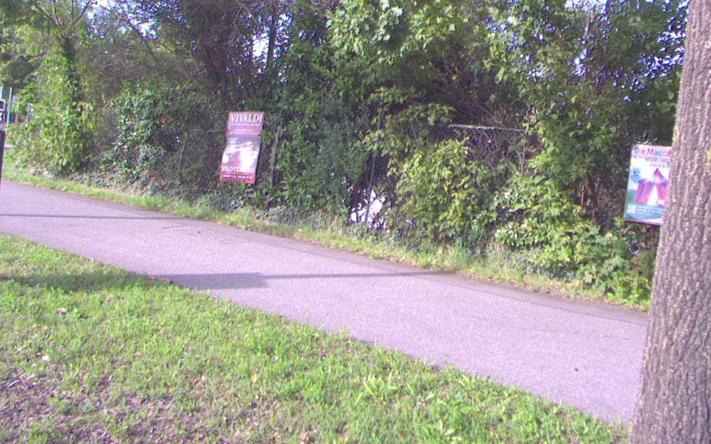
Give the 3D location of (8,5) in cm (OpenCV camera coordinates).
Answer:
(-460, -278, 819)

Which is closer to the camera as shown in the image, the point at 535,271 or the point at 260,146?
the point at 535,271

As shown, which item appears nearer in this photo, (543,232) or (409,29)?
(409,29)

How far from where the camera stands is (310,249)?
8418 millimetres

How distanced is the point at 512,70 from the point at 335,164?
3095 mm

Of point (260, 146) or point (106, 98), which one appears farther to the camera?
point (106, 98)

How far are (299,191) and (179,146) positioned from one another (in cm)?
397

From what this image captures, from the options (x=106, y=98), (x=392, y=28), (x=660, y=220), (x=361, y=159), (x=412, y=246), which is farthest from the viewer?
(x=106, y=98)

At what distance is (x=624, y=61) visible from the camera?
7.13 meters

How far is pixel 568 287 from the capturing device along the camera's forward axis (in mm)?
7078

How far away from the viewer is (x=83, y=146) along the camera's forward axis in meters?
12.8

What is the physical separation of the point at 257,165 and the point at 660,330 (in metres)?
6.67

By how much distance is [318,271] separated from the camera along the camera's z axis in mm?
7022

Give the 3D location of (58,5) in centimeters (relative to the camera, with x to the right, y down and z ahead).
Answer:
(-634, -449, 1313)

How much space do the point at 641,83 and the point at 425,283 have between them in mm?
3314

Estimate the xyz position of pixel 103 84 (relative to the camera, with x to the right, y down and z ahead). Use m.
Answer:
(-6.28, -3.32, 15.37)

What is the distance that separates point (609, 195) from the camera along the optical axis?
778cm

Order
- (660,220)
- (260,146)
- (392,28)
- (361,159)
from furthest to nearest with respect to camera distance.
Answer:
1. (260,146)
2. (361,159)
3. (660,220)
4. (392,28)

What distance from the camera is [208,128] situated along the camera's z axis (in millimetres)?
11298

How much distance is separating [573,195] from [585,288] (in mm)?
1150

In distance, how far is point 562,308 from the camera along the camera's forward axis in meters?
6.28

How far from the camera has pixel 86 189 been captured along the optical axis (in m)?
12.5

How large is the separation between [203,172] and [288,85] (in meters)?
2.24
